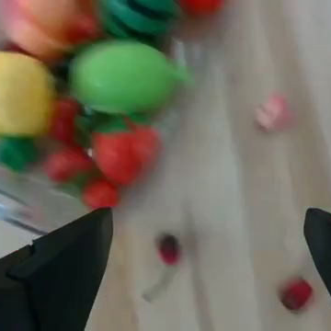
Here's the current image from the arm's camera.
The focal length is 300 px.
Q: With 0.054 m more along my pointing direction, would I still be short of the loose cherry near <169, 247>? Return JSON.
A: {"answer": true}
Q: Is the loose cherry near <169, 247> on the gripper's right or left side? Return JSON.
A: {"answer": "left"}
